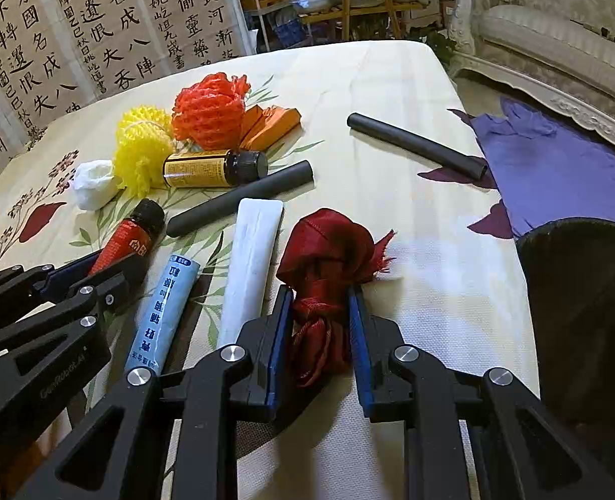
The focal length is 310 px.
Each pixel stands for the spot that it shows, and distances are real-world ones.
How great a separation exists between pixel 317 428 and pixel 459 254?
0.098 m

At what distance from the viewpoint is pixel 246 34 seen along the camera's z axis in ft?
3.257

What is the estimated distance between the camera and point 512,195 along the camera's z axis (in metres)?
0.878

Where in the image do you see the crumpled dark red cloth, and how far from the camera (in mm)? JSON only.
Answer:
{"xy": [326, 267], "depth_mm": 116}

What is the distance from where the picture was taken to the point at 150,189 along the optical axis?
8.32 inches

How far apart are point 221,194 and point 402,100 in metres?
0.157

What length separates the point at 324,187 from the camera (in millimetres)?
175

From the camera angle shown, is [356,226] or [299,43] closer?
[356,226]

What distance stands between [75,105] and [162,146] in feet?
3.281

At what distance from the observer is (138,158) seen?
7.41 inches

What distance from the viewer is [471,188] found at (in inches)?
5.98

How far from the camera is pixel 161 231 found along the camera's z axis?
0.182 metres

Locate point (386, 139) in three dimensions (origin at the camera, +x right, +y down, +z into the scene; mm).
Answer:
(50, -70, 185)

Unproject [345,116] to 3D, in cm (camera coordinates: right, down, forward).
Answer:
(2.8, -10.0, 21.6)

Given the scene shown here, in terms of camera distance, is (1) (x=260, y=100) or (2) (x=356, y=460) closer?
(2) (x=356, y=460)

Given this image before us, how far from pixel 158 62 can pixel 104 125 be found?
0.769m

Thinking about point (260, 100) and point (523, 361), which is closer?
point (523, 361)

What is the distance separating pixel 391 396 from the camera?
70 millimetres
